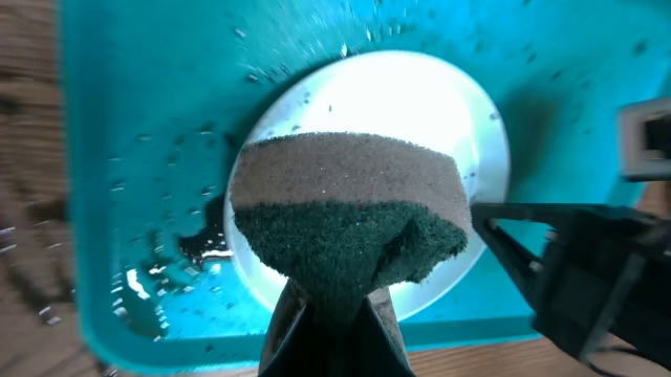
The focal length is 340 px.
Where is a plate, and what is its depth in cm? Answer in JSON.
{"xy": [396, 94], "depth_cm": 20.5}
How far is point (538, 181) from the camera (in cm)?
26.7
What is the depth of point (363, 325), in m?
0.072
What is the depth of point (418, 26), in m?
0.196
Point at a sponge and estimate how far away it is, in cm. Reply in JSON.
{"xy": [350, 202], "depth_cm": 6.8}
